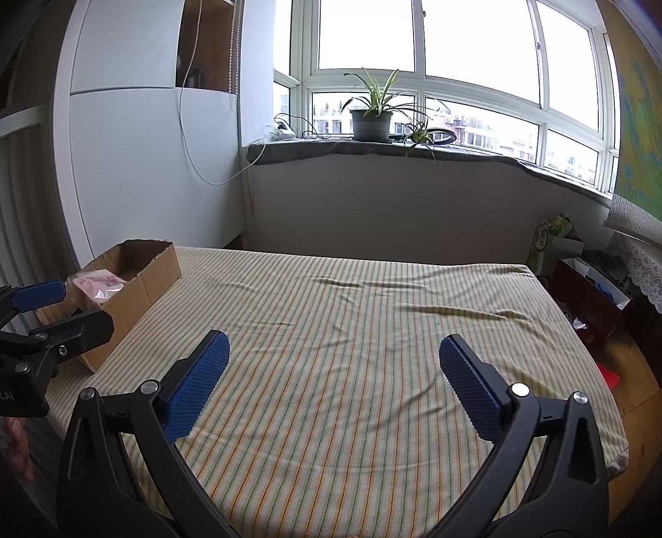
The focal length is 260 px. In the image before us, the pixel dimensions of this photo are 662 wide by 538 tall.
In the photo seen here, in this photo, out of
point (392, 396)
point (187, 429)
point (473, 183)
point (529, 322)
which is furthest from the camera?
point (473, 183)

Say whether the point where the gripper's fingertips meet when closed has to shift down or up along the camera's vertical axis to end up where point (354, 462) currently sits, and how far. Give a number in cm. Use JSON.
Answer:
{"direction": "down", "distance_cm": 12.1}

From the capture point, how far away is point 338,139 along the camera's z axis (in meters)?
0.770

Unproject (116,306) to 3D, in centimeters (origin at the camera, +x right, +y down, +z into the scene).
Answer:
(-27.7, 5.8, 23.8)

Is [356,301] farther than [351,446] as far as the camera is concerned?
Yes

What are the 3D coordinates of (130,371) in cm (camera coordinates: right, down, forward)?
(-23.3, 12.7, 20.6)

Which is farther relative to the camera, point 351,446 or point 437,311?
point 437,311

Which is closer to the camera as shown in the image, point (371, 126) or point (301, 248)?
point (371, 126)

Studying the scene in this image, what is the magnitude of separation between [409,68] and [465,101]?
1.254 feet

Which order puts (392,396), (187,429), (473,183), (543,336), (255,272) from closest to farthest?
(187,429) < (392,396) < (543,336) < (255,272) < (473,183)

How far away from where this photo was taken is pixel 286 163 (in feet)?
2.583

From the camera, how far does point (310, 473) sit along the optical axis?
14.4 centimetres

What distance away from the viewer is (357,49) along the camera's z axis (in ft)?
3.708

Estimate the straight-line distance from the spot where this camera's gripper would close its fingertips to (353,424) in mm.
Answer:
119

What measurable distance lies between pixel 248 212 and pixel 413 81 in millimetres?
1197

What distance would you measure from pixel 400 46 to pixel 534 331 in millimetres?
1595

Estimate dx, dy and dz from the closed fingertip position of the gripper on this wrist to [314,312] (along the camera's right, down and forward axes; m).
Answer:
(-0.024, 0.029, 0.195)

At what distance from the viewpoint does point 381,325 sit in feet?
0.993

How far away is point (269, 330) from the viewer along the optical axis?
293 millimetres

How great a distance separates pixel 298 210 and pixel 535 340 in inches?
30.19

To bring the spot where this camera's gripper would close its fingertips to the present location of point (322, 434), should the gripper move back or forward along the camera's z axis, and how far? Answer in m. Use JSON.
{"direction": "forward", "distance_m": 0.048}

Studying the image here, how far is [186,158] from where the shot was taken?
55.5 centimetres

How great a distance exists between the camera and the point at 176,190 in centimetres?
54.4

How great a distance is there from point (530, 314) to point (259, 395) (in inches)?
14.68

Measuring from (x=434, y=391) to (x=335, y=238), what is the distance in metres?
0.691

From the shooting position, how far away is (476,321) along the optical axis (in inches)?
11.62

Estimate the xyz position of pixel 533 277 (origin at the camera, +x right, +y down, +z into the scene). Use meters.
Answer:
(0.386, 0.031, 0.376)
